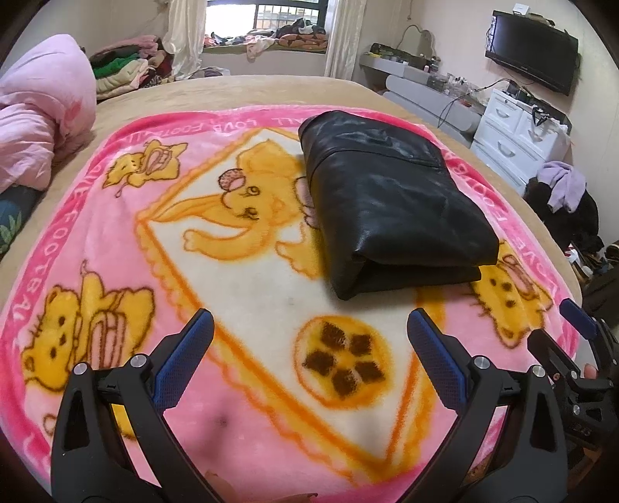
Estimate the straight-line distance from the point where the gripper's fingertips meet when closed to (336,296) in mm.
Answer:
113

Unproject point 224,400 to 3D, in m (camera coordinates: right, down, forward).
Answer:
(-0.066, 0.120, 0.149)

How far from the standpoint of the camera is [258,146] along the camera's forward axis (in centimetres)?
45.8

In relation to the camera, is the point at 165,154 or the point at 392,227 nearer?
the point at 392,227

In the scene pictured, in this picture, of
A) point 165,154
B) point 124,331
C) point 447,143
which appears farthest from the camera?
point 447,143

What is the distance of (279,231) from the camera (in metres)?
0.294

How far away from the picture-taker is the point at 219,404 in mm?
146

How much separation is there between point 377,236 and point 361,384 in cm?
12.7

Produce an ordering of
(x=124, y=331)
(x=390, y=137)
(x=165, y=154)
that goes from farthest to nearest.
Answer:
(x=165, y=154) → (x=390, y=137) → (x=124, y=331)

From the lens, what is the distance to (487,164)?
3.745ft

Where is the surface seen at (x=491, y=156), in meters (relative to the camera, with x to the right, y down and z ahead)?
(1.150, -0.565, 1.096)

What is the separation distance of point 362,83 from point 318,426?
3.191 metres

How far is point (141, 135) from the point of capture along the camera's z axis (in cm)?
47.0

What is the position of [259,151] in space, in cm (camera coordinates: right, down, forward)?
(-9.8, -18.9, 44.1)

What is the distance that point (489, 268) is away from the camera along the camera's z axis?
0.283 meters

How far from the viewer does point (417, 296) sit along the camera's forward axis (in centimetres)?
24.7

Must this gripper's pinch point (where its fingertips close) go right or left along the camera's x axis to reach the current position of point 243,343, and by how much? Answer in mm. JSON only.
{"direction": "left", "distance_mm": 57}

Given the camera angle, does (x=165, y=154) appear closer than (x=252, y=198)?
No

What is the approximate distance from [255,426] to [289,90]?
1149 millimetres

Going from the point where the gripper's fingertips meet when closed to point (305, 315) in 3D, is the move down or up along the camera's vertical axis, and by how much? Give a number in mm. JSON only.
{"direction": "down", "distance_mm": 30}

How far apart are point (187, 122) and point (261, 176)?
0.378 metres

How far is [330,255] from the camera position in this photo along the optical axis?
0.774ft

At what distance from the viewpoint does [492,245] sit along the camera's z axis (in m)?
0.214

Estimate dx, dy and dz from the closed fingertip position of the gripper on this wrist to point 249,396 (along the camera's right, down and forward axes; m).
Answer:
(-0.046, 0.083, 0.026)

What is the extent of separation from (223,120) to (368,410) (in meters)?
0.687

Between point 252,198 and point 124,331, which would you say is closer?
point 124,331

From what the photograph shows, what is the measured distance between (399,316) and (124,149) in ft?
2.220
